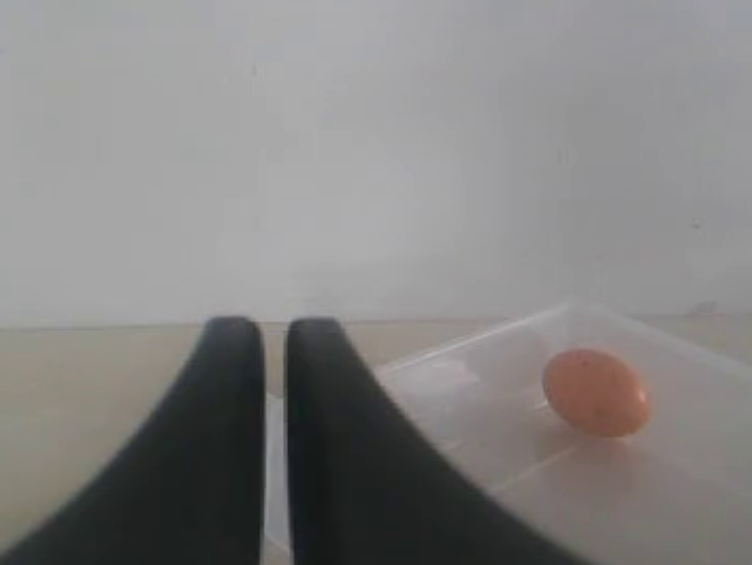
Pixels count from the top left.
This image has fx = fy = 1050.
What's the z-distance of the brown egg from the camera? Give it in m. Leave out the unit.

0.544

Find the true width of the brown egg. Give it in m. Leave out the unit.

0.053

